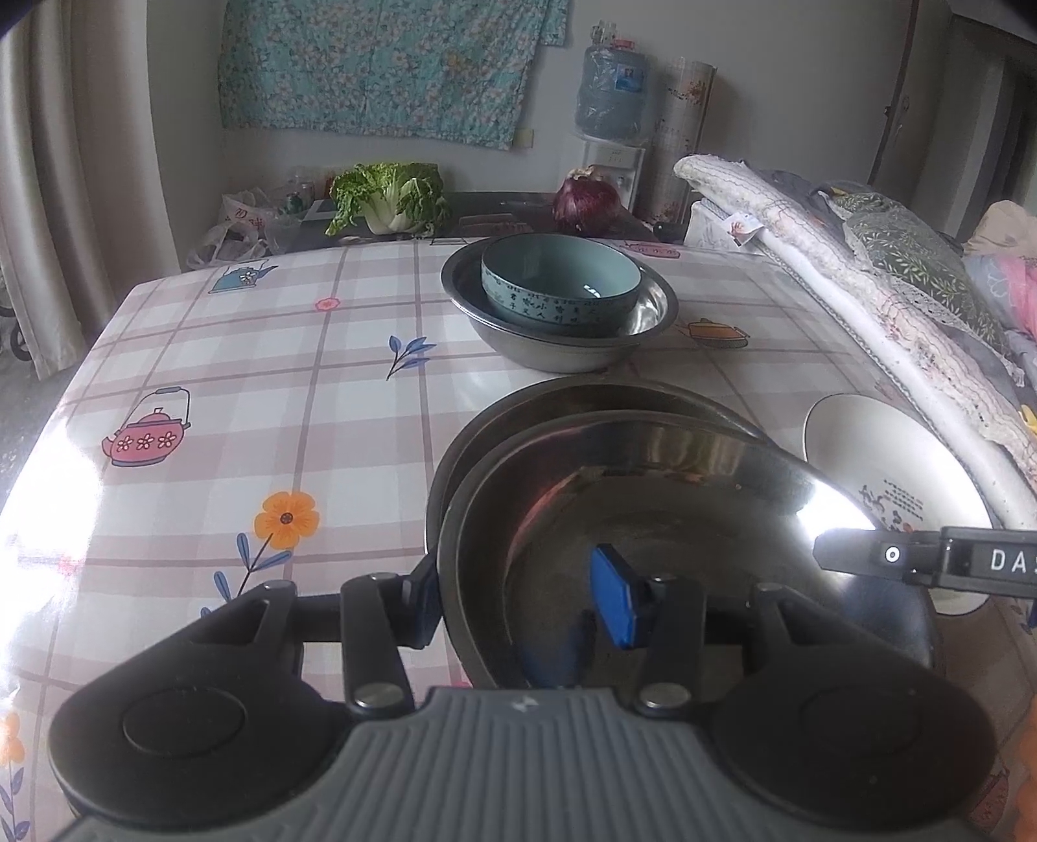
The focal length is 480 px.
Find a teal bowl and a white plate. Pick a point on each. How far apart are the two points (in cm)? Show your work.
Teal bowl: pixel (567, 285), depth ≈ 36.4 cm
White plate: pixel (862, 442), depth ≈ 29.2 cm
Offset in the image plane ≈ 24.8 cm
Depth offset = 36.4 - 29.2 = 7.2 cm
Straight-line distance = sqrt(offset in the image plane^2 + depth offset^2) = sqrt(24.8^2 + 7.2^2) = 25.8 cm
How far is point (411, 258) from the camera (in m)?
0.436
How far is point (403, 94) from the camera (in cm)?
149.8
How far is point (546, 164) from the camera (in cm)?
184.9
